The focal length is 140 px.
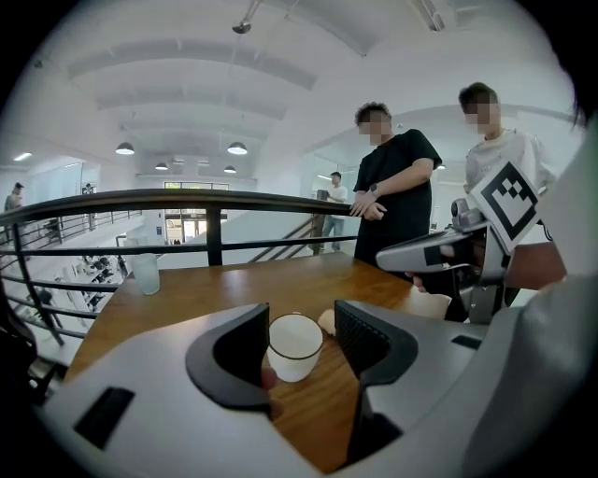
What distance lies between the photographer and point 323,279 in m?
0.506

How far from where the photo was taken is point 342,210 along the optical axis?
0.859m

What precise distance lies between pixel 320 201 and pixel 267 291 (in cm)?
55.4

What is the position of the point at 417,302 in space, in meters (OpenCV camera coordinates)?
(0.397, 0.226, 0.375)

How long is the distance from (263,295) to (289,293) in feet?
0.245

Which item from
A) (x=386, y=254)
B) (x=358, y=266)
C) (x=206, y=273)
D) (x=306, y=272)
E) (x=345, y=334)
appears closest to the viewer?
(x=345, y=334)

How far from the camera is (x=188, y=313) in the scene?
0.259 m

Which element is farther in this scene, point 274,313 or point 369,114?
point 369,114

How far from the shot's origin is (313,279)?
499 mm

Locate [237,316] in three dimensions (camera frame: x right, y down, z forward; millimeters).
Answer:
(-34, 44, 68)

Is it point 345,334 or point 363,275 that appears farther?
point 363,275

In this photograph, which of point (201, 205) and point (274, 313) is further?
point (201, 205)

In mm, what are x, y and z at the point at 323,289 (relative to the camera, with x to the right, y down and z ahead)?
(75, 173, 440)

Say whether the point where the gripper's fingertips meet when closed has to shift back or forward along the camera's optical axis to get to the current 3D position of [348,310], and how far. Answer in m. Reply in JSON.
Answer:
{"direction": "back", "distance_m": 0.035}

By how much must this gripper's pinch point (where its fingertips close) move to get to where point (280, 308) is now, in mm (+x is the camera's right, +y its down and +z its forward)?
(-59, 131, 227)

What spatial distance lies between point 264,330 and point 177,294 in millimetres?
406

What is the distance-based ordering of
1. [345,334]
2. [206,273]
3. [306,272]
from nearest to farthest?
[345,334], [206,273], [306,272]

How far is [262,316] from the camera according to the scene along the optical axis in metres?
0.076

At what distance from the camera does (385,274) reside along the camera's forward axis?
0.582 metres

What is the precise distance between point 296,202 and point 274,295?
453 mm

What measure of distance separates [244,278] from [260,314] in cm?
42.0

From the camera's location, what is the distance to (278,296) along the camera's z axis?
1.265 feet

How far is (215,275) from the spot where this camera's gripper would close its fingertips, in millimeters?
449

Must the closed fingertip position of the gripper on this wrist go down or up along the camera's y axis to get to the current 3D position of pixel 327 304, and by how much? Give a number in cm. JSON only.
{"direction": "down", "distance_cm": 13.7}

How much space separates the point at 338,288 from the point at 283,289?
188mm

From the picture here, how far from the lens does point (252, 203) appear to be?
1.880 feet

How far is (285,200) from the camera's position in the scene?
64.8cm
